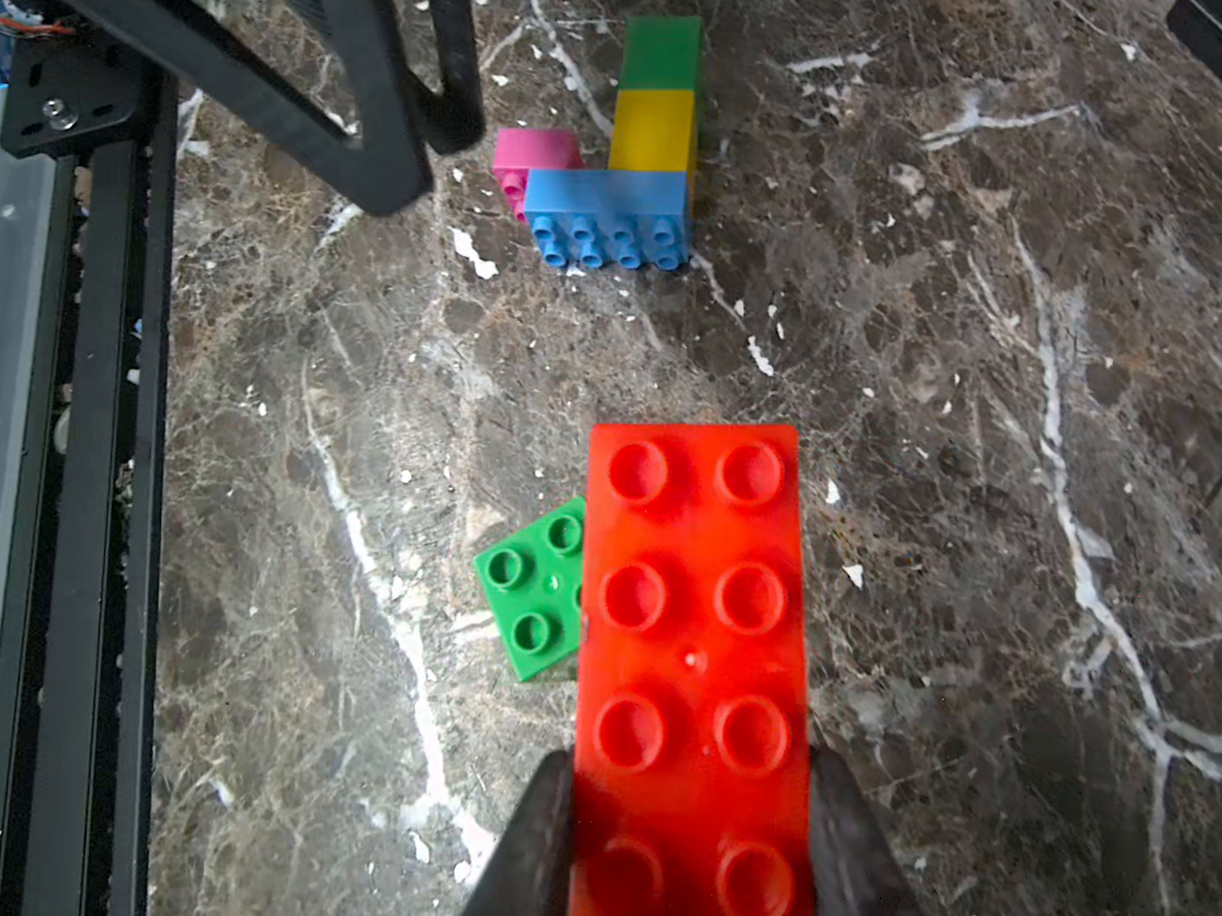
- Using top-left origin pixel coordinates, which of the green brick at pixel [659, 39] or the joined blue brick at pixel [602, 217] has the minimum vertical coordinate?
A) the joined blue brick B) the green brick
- B) the green brick
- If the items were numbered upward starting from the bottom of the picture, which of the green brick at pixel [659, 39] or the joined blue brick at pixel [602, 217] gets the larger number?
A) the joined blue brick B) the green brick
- B) the green brick
